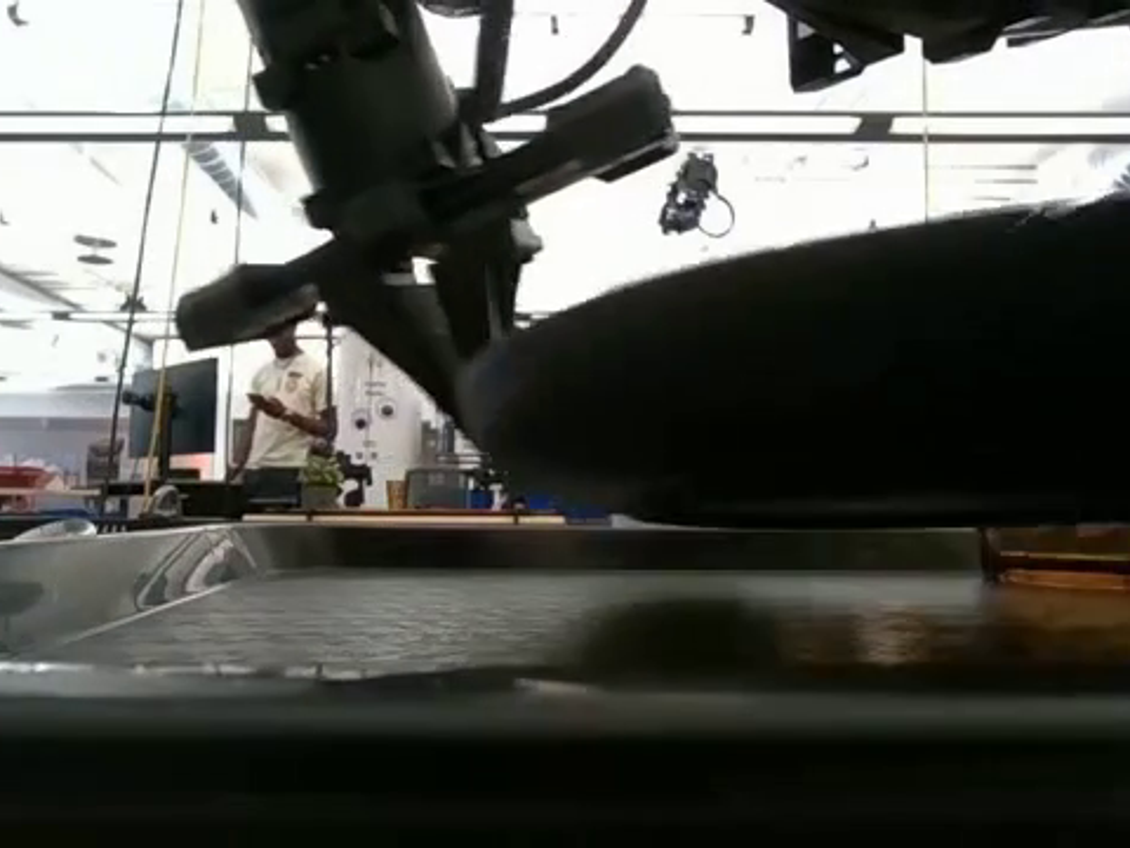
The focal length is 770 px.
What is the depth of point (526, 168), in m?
0.24
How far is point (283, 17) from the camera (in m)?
0.24
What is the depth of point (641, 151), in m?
0.27
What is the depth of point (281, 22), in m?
0.24
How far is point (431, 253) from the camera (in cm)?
34.2
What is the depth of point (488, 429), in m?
0.27
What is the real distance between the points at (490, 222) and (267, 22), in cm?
9.6
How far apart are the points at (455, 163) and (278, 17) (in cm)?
7.1
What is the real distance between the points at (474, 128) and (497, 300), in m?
0.06
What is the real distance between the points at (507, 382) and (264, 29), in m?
0.14
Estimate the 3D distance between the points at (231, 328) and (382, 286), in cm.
5.8
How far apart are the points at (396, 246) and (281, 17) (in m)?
0.08
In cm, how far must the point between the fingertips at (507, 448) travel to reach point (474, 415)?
2.0
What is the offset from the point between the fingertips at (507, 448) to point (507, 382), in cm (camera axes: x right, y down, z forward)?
0.0, -2.3, -1.0
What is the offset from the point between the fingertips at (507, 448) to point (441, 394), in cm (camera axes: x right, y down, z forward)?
-2.3, -1.9, -1.3
